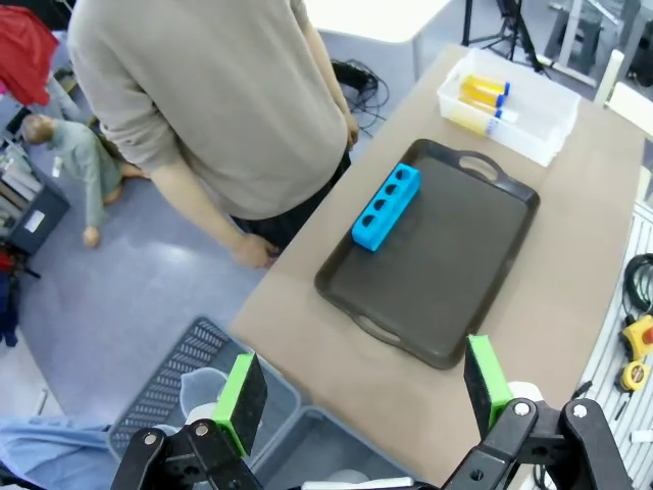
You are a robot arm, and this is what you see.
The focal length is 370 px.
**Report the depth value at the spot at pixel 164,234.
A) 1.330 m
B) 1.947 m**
B

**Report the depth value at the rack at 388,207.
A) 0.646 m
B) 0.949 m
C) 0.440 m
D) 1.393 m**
A

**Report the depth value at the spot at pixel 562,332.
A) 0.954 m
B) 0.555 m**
B

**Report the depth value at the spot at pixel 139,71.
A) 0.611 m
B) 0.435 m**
B

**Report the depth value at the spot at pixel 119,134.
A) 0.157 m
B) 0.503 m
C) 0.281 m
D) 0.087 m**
B

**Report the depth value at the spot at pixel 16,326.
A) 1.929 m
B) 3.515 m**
A

